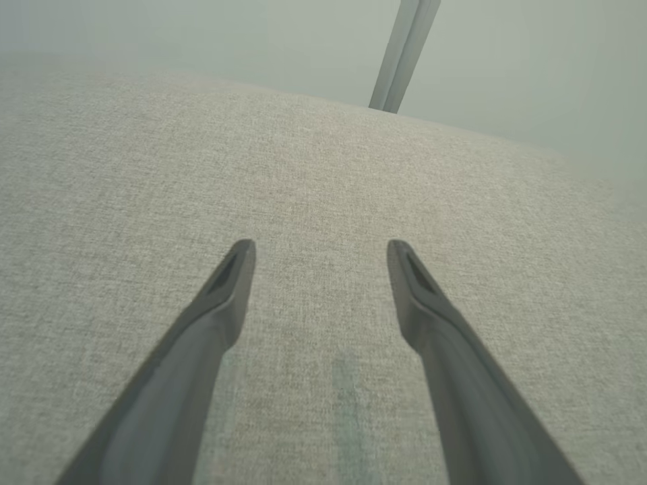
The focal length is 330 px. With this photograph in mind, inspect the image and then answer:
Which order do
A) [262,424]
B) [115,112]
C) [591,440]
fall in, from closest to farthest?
[262,424], [591,440], [115,112]

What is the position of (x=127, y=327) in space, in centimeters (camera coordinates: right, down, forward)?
(-8.0, 3.5, 13.1)

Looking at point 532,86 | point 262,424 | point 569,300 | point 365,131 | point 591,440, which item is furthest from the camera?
point 532,86

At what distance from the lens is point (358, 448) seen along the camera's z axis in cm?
12.3

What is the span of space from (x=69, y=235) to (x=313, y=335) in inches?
5.01

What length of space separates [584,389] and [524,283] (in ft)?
0.198

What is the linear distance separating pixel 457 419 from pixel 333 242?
12.8 centimetres

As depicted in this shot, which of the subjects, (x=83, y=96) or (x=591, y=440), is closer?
(x=591, y=440)

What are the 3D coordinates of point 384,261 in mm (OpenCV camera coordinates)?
(35, 10, 185)

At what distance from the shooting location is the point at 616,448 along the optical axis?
0.144 metres

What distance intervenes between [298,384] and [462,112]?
73.2 cm

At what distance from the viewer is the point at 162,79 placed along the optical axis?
0.970ft

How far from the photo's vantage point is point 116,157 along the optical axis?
198 mm

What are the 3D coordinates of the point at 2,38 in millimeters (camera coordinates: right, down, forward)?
(-593, -377, 540)

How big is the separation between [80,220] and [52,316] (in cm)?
5.5

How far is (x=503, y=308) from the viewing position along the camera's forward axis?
0.595 feet

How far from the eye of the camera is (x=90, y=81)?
10.41 inches

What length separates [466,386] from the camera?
0.217 ft

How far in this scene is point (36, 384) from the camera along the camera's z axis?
11.1 centimetres

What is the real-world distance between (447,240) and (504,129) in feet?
2.180

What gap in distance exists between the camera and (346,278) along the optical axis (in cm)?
17.2

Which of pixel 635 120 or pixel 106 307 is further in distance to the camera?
pixel 635 120

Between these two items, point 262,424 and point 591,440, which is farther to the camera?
point 591,440
